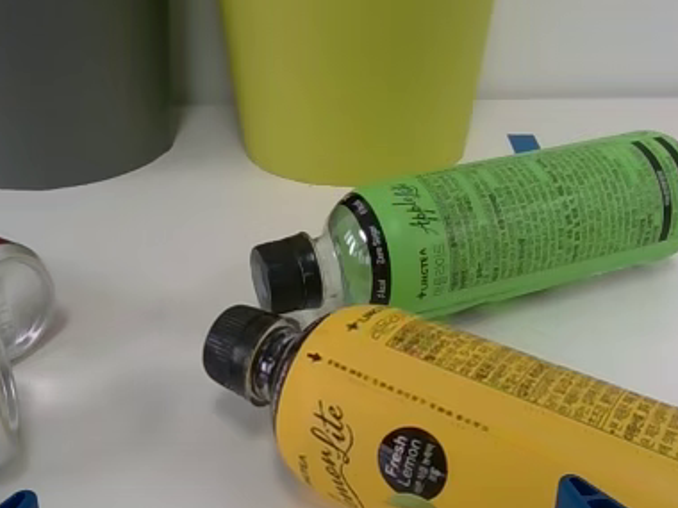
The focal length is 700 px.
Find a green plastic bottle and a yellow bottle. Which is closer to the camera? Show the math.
Green plastic bottle: pixel (461, 237), depth ≈ 27.9 cm
Yellow bottle: pixel (479, 455), depth ≈ 17.4 cm
Compare the depths: 17.4 < 27.9
Answer: yellow bottle
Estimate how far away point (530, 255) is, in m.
0.29
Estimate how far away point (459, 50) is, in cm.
41.1
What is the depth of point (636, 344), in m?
0.30
